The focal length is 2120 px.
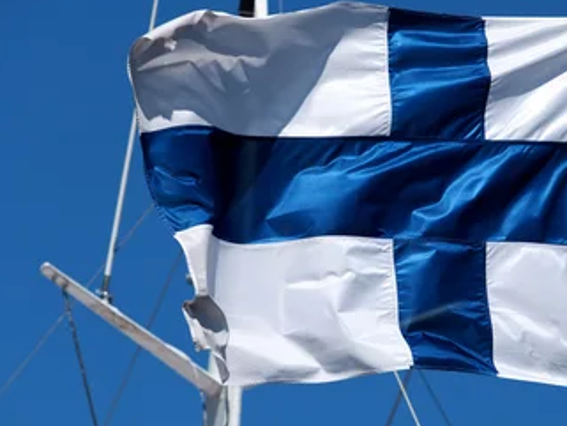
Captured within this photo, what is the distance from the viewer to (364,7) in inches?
753

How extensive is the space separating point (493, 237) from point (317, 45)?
2.58 meters

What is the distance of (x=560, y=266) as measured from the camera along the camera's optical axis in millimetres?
17687

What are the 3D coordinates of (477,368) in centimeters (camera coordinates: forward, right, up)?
(1747, 160, -128)

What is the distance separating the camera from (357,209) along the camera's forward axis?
18.8m

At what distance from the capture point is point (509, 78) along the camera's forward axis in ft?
61.1

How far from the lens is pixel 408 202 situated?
18.7 metres

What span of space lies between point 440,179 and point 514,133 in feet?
2.55

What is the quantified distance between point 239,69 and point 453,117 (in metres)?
2.03

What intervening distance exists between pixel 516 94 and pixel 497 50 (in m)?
0.43

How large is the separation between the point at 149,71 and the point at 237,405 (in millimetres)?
4371

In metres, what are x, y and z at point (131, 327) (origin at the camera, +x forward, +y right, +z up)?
(20.44, -1.46, -1.10)

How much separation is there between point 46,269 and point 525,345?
4783 millimetres

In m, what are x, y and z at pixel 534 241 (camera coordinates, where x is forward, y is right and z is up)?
(17.87, 2.12, -0.24)

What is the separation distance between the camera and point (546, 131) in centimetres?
1828

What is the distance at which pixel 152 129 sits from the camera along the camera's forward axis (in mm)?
19179

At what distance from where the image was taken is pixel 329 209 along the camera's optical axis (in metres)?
18.9

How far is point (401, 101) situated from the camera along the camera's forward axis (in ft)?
62.3
